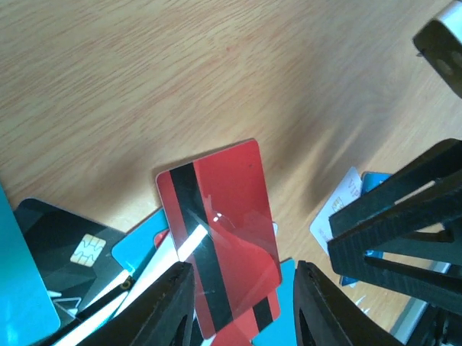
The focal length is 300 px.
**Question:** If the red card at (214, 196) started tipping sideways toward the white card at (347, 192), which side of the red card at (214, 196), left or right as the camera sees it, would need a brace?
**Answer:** right

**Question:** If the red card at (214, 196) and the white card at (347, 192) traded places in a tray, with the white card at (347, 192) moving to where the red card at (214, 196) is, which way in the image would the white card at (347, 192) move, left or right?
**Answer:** left

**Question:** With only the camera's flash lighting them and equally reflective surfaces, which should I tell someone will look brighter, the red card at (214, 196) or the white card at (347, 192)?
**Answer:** the red card

